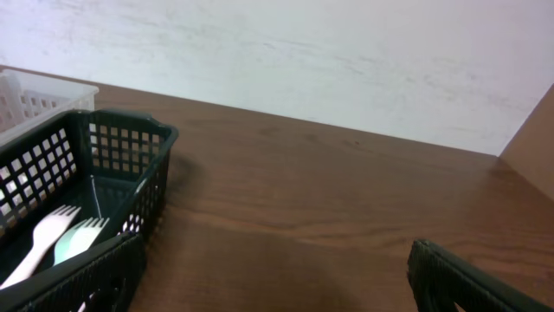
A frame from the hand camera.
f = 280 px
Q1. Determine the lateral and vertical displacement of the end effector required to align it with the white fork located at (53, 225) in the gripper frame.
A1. left by 20.9 centimetres, down by 9.9 centimetres

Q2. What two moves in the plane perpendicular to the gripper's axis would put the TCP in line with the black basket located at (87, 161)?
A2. left by 22.2 centimetres, down by 7.3 centimetres

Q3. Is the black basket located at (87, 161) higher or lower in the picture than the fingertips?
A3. higher

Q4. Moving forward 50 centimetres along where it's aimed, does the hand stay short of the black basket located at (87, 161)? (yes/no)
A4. no

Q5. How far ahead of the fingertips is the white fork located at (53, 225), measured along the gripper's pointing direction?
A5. 13.7 centimetres

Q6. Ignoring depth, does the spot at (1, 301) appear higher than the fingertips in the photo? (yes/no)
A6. no

